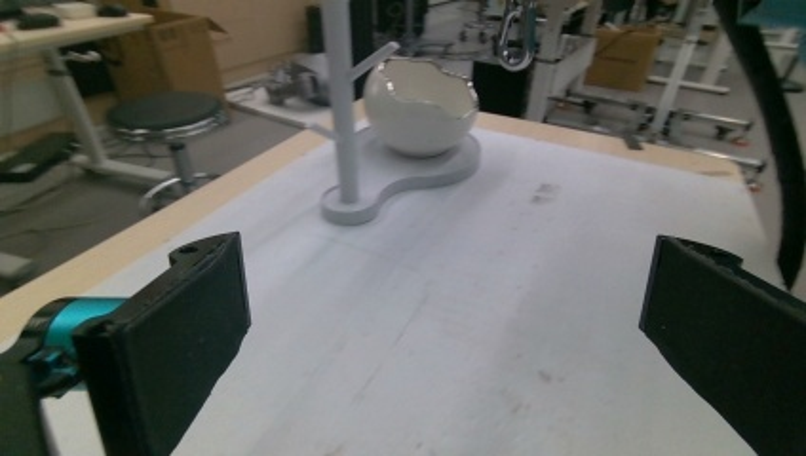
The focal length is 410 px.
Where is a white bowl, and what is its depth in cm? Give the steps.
Pixel: (398, 103)
Edges: (367, 83), (466, 132)
Size in the image = sqrt((466 - 367)^2 + (132 - 83)^2) = 110 px
True size ≈ 12.1 cm
Depth = focal length * true size / size in the image = 410 * 12.1 / 110 = 45.1 cm
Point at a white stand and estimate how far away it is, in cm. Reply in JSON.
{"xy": [392, 175], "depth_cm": 45.5}
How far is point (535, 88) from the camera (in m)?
2.02
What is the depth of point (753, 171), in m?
1.81
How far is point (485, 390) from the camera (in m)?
0.26
